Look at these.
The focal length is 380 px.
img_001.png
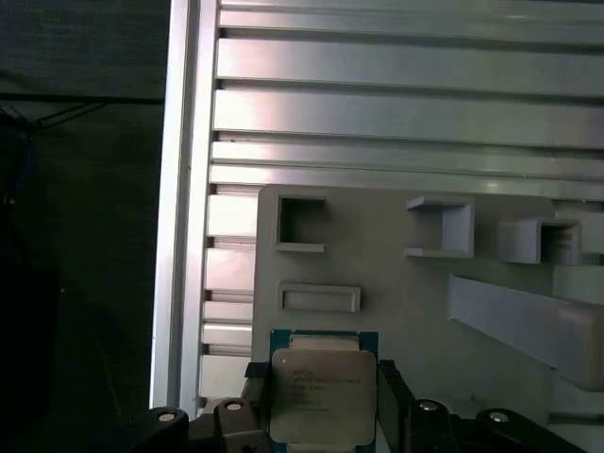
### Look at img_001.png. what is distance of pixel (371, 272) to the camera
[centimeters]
It's 27.2 cm away.

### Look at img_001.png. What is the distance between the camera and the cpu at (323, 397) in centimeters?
15.1 cm.

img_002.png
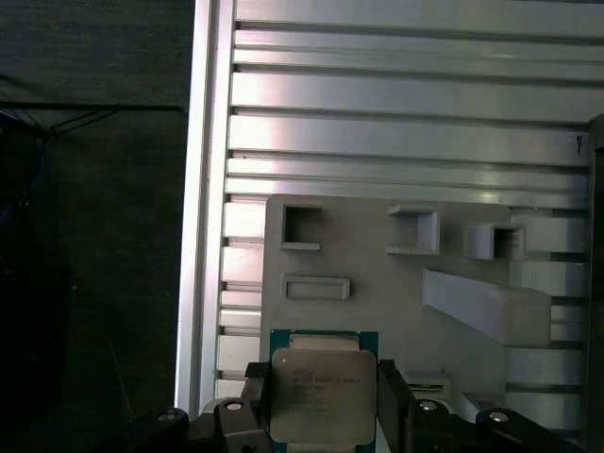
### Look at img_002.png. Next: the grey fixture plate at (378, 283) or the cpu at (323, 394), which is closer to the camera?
The cpu is closest.

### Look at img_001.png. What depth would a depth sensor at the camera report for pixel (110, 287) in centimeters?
Its depth is about 112.1 cm.

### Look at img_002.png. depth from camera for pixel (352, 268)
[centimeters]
Approximately 33.0 cm.

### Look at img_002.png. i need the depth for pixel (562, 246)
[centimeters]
About 33.6 cm from the camera.

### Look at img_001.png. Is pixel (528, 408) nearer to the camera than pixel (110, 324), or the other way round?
That would be pixel (528, 408).

